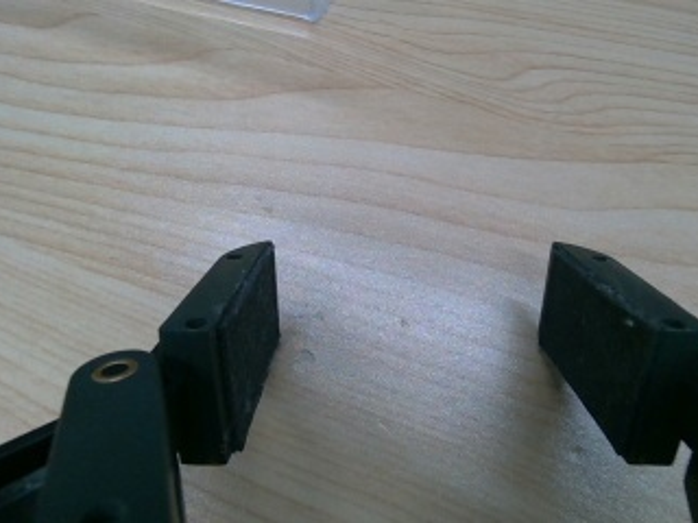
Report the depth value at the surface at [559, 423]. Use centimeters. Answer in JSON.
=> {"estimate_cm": 9.9}
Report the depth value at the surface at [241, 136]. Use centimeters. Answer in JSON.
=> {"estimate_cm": 14.1}
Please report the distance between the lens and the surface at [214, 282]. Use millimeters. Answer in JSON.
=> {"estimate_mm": 80}
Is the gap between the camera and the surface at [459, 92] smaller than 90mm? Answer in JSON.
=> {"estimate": false}
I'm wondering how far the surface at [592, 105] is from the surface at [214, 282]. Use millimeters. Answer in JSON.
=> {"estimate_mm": 126}
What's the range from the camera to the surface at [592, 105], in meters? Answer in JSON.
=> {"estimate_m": 0.142}
